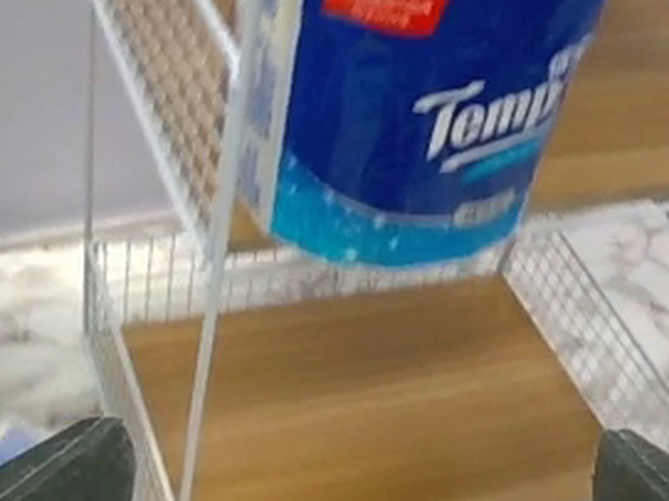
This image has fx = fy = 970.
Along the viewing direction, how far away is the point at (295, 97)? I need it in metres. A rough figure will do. 0.28
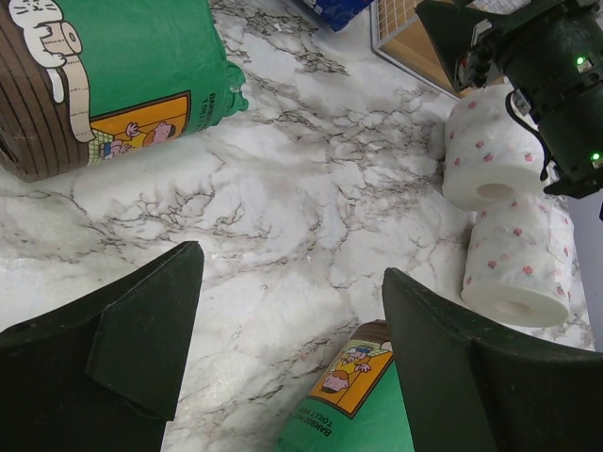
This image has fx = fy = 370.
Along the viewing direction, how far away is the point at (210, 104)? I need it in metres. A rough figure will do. 0.22
